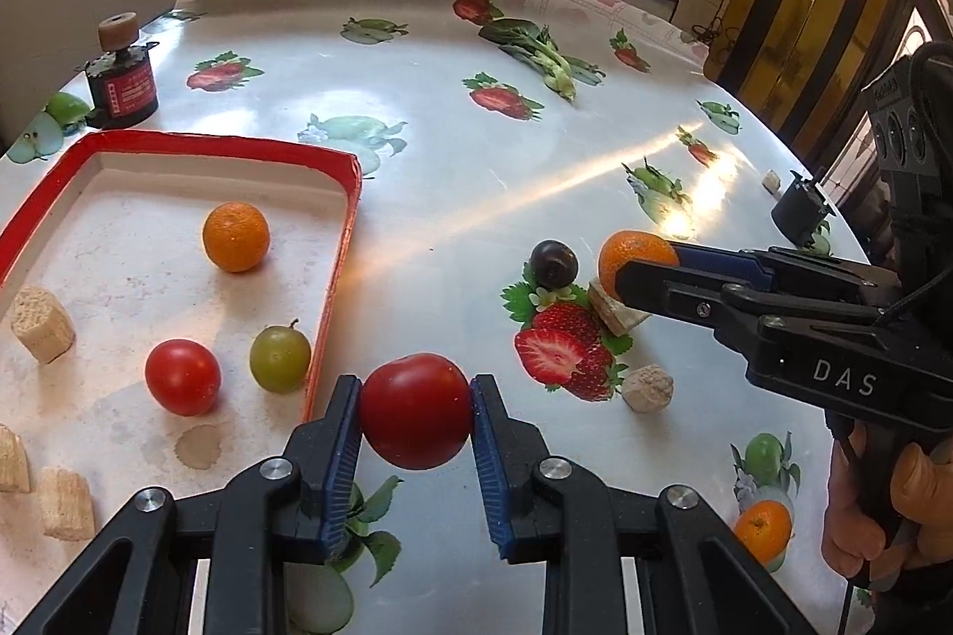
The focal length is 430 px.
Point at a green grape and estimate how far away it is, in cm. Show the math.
Position in the image: (279, 352)
Edges: (272, 326), (288, 391)
Size in the image = √((288 − 272)² + (391 − 326)²) = 67 px
Physical size ≈ 2.7 cm
Distance = focal length × physical size / size in the image = 430 × 2.7 / 67 = 17.3 cm
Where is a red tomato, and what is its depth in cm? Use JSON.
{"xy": [414, 403], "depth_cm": 10.5}
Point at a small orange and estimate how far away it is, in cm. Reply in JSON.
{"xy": [236, 230], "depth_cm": 19.0}
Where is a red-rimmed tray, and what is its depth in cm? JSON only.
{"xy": [108, 230], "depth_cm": 21.1}
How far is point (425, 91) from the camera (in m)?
0.361
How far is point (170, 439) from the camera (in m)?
0.151
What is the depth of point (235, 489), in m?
0.071
